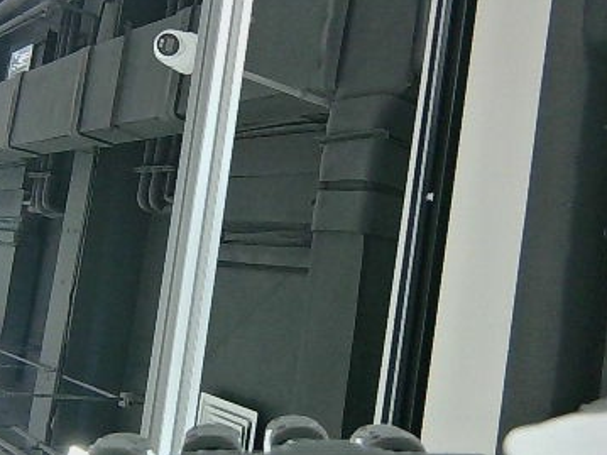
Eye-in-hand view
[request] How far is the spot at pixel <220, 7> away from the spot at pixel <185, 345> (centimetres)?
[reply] roughly 43.6 cm
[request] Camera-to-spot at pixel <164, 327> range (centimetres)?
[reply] Looks like 96.0 cm.
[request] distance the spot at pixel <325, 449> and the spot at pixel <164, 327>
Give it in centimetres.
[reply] I'd say 83.6 cm.
